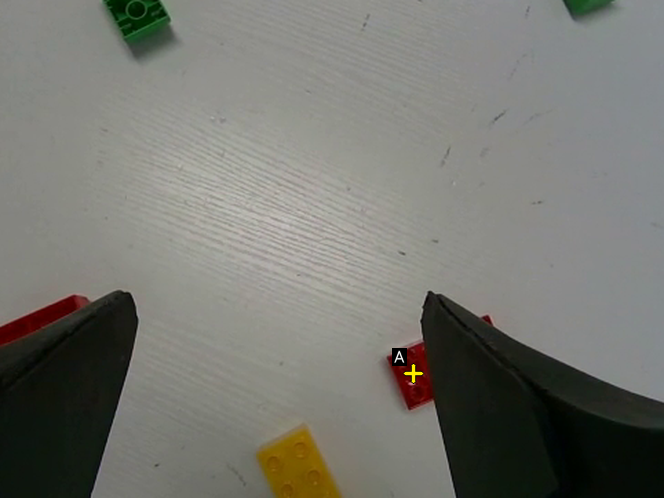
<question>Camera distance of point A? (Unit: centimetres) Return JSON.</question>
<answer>{"value_cm": 31}</answer>
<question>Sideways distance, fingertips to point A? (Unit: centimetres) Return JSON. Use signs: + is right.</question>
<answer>{"right_cm": 7}</answer>
